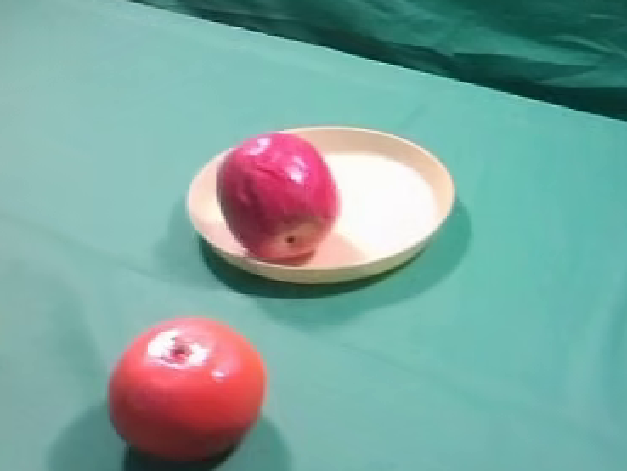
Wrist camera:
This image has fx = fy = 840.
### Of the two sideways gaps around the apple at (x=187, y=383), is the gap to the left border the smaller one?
Yes

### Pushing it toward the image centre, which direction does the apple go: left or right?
Right

